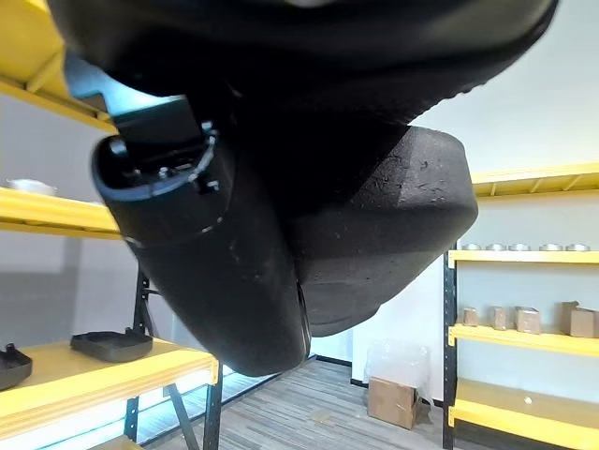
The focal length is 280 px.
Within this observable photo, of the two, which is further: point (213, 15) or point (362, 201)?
point (362, 201)

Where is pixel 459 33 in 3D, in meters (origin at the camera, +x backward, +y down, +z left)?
(-0.044, -0.031, -0.025)

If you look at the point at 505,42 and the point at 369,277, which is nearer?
the point at 505,42

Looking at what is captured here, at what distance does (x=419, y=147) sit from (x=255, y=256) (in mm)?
45

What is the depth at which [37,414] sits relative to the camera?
489mm

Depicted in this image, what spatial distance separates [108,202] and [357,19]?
2.06 inches

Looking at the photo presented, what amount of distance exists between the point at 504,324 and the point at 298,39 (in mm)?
1787

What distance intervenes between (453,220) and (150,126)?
2.59 inches

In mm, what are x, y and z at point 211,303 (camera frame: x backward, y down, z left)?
(-68, 17, 21)

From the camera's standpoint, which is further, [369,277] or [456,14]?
[369,277]

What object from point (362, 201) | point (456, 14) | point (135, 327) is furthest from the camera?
point (135, 327)

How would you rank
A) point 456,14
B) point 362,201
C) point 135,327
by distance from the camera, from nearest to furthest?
point 456,14 < point 362,201 < point 135,327

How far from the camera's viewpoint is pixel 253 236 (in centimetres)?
6.1

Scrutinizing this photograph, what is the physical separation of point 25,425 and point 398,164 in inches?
28.57

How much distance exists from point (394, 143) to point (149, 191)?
52 mm

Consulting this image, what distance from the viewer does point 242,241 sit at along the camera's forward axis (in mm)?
60

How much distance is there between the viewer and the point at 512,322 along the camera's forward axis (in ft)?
4.661

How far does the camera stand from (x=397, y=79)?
0.174 ft

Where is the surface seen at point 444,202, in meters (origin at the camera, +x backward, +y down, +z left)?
(-0.063, -0.007, -0.032)

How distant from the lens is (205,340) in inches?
2.96

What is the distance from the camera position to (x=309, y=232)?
0.068 m

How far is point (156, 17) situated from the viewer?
41 mm

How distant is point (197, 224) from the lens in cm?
5.6
